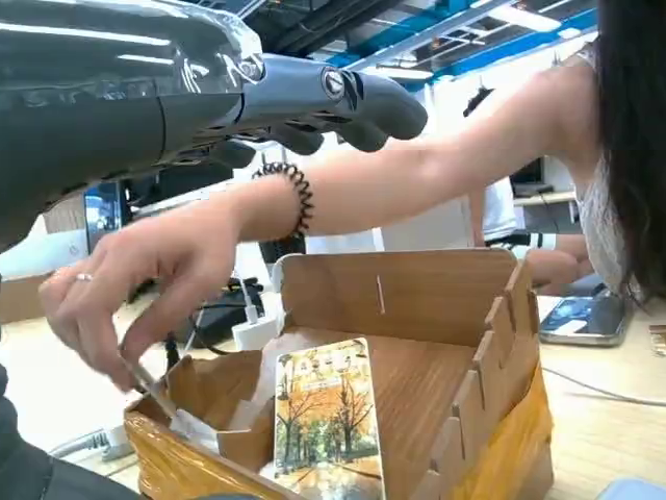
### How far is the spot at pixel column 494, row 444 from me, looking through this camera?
20.4 centimeters, roughly.

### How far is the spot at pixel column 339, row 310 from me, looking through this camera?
34.1 centimeters, roughly.

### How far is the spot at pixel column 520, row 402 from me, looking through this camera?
22.7 centimeters, roughly.

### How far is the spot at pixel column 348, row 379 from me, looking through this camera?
23.6 centimeters, roughly.

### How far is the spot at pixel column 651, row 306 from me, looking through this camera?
52.5 centimeters, roughly.

